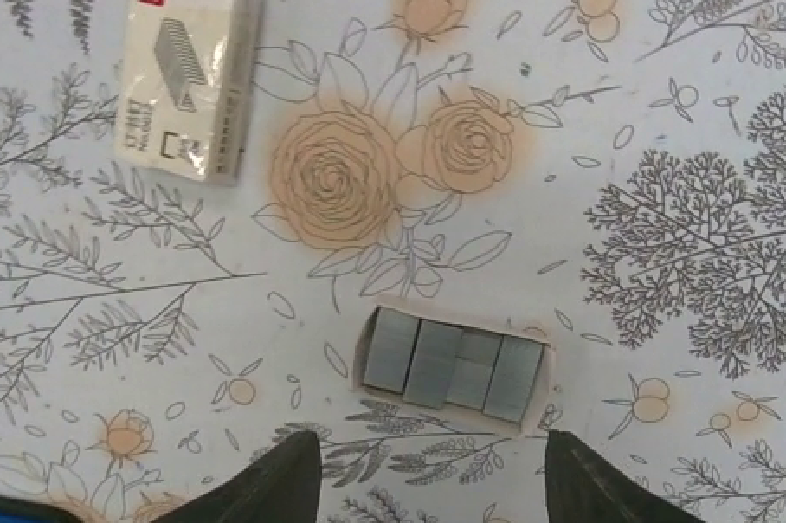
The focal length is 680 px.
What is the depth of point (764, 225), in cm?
19.7
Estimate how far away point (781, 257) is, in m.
0.199
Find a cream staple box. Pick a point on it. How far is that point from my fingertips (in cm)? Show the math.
Where the fingertips would meet: at (432, 448), depth: about 14.9 cm
Cream staple box: at (182, 120), depth: about 18.4 cm
Ahead = object depth - fingertip depth = 18.4 - 14.9 = 3.5 cm
Right of the fingertips: about -6.8 cm
Down from the fingertips: about -8.5 cm
Distance = sqrt(ahead^2 + right^2 + down^2) = sqrt(3.5^2 + (-6.8)^2 + (-8.5)^2) = 11.4 cm
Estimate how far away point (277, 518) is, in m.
0.109
